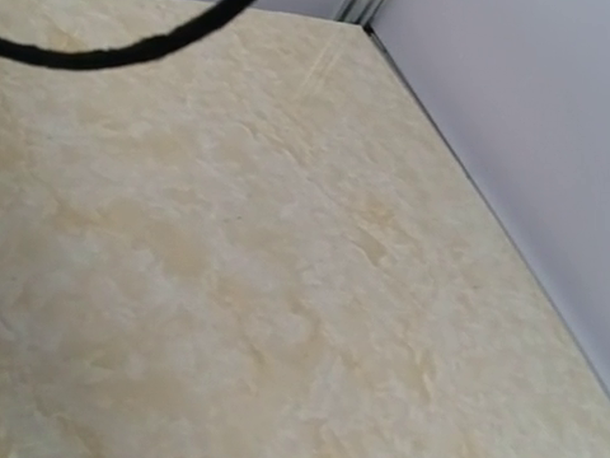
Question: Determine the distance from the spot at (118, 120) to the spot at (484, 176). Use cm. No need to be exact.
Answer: Roughly 42 cm.

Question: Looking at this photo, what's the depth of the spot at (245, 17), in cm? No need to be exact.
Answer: Somewhere near 70 cm.

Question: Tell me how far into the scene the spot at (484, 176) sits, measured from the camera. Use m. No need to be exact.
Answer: Somewhere near 0.73 m.

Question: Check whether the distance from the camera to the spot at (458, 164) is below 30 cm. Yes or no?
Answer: no

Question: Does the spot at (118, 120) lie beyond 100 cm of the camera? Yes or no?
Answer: no

